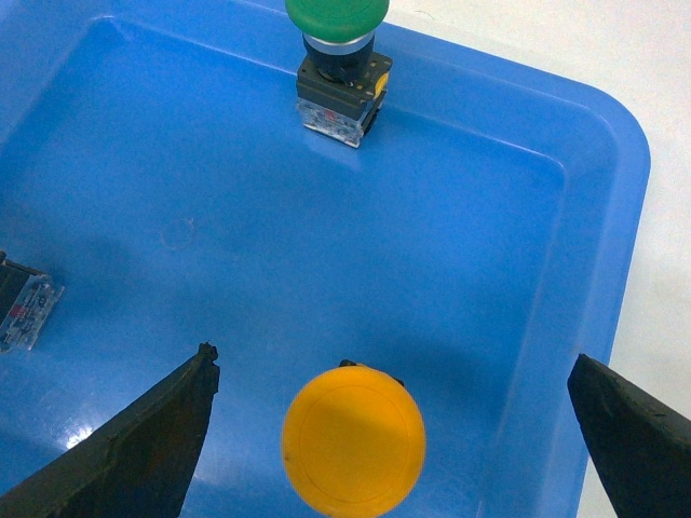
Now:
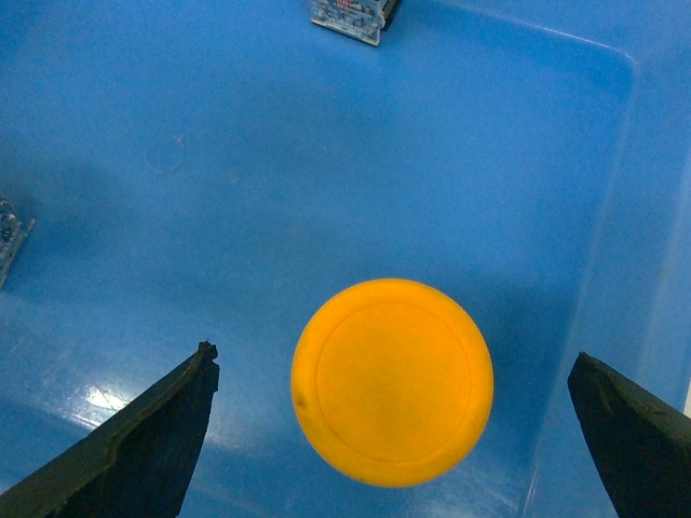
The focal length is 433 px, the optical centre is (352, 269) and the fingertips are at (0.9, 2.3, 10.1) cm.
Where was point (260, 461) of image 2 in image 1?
[250, 501]
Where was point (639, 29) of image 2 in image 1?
[568, 145]
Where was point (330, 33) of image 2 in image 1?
[319, 136]
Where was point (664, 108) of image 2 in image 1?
[586, 208]
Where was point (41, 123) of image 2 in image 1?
[74, 203]
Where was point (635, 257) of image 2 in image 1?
[558, 332]
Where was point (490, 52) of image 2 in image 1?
[450, 155]
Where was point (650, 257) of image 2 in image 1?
[568, 334]
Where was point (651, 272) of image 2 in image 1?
[569, 347]
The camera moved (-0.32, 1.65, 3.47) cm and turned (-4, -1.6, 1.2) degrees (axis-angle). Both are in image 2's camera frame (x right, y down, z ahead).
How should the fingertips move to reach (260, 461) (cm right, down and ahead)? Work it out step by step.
In image 1: (250, 501)
Lens distortion: small
With the camera's turn undone = (250, 501) rotated by (4, 1.6, -1.2) degrees = (270, 464)
Shift in x = 270 - 260 = 10 px
Pixels from centre = 270 - 352 = -82 px
Depth = (focal length * move right - pixels from centre * move ahead) / shift = (433 * (-0.32) - (-82) * 3.47) / 10 = (-138.56 - (-284.54)) / 10 = 145.98 / 10 = 14.6 cm
Right of the camera = (x - centre x) * depth / focal length = (260 - 352) * 14.6 / 433 = -3.1 cm
Down from the camera = (y - centre y) * depth / focal length = (461 - 269) * 14.6 / 433 = 6.5 cm
From the fingertips = (right, down, depth) - fingertips = (-3.1, 6.5, 14.6) - (0.9, 2.3, 10.1) = (-4.0, 4.2, 4.5) cm
Would the fingertips close on that exact spot? no
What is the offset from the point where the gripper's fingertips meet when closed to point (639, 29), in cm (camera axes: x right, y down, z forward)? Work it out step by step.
In image 1: (568, 145)
Lens distortion: small
With the camera's turn undone = (568, 145) rotated by (4, 1.6, -1.2) degrees = (586, 105)
Shift in y = 105 - 29 = 76 px
Pixels from centre = 105 - 269 = -164 px
Depth = (focal length * move down - pixels from centre * move ahead) / shift = (433 * 1.65 - (-164) * 3.47) / 76 = (714.45 - (-569.08)) / 76 = 1283.53 / 76 = 16.9 cm
Right of the camera: about 11.3 cm
Down from the camera: about -9.6 cm
From the fingertips = (right, down, depth) - fingertips = (11.3, -9.6, 16.9) - (0.9, 2.3, 10.1) = (10.4, -11.9, 6.8) cm
Would the fingertips close on that exact spot? no
